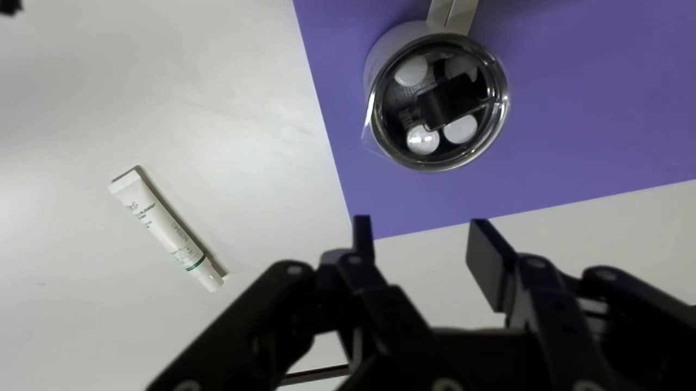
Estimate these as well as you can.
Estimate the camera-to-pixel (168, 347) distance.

Approximately 18.8 inches.

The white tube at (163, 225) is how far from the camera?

Approximately 14.8 inches.

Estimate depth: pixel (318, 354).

Approximately 19.2 inches.

